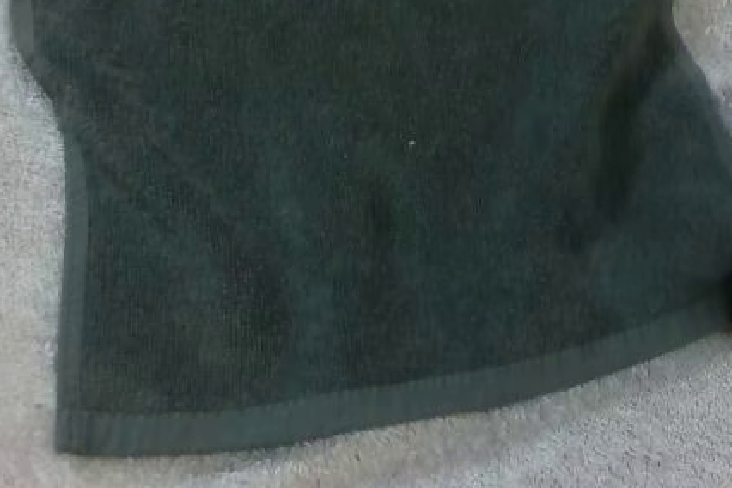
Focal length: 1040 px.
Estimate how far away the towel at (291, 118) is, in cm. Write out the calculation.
Actual size ≈ 25.1 cm
Edge pixels: (64, 143), (701, 75)
Size in the image = √((701 − 64)² + (143 − 75)²) = 641 px
Depth = focal length × actual size / size in the image = 1040 × 25.1 / 641 = 40.7 cm
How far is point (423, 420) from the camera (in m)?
0.370
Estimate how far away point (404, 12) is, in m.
0.428
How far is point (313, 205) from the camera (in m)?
0.388
